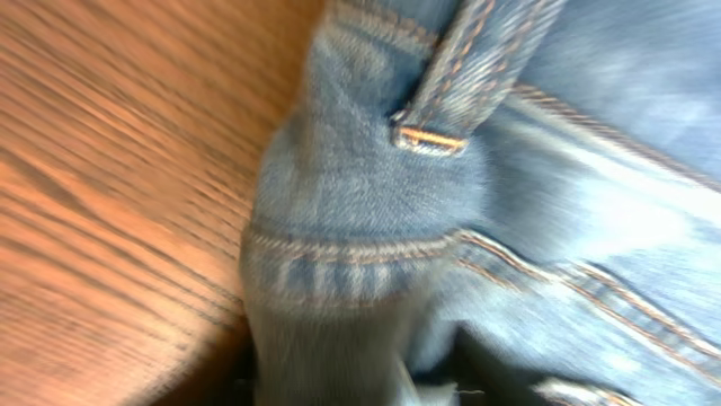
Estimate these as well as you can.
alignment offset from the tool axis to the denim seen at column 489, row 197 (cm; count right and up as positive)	(5.4, 0.8)
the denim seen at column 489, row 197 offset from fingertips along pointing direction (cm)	6.7
